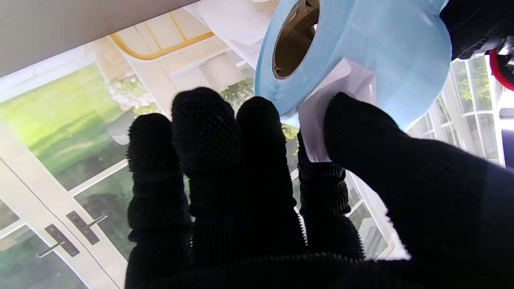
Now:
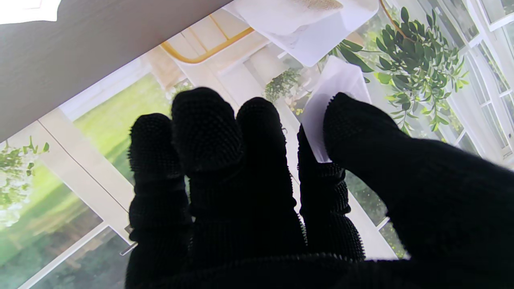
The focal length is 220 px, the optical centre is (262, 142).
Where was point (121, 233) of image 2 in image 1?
[40, 233]
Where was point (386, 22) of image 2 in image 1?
hidden
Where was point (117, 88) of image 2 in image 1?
[53, 75]
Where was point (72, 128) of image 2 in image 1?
out of view
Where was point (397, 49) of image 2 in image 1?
hidden
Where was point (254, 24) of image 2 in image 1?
[216, 29]
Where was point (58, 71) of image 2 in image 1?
out of view
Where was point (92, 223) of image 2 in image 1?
[6, 220]
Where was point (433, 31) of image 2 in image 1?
hidden
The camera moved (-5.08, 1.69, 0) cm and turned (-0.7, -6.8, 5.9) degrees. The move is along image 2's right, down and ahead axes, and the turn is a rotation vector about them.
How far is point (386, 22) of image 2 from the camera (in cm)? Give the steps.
Same point in image 1: hidden, so can't triangulate
Estimated depth: about 54.7 cm
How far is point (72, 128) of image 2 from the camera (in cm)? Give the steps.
Same point in image 1: out of view, so can't triangulate
Estimated depth: about 40.1 cm
